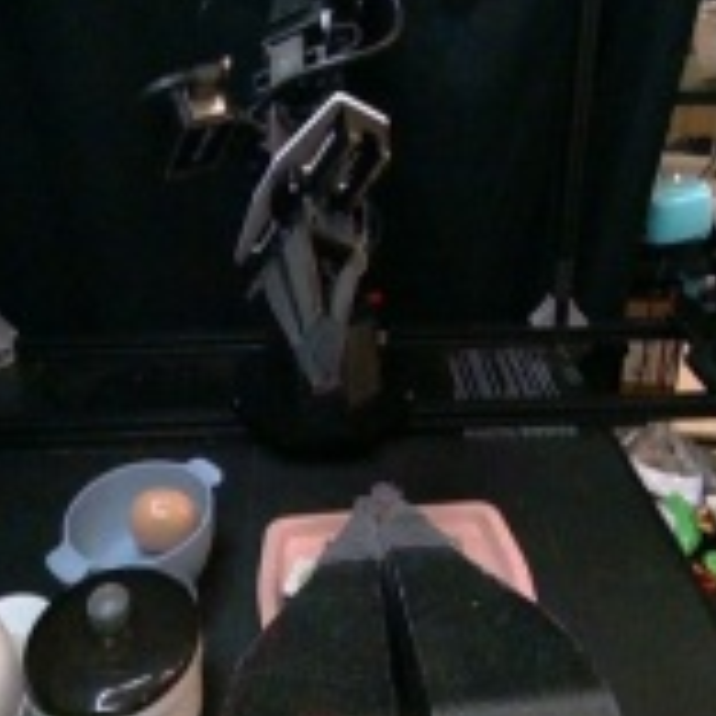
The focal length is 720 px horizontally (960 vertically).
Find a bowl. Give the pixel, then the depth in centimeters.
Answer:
(144,520), 60.2 centimeters

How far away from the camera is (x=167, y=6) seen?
0.912 m

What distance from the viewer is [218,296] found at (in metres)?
1.025

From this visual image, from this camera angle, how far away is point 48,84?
0.927 meters

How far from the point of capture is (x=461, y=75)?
0.916 m

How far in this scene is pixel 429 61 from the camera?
0.912 metres
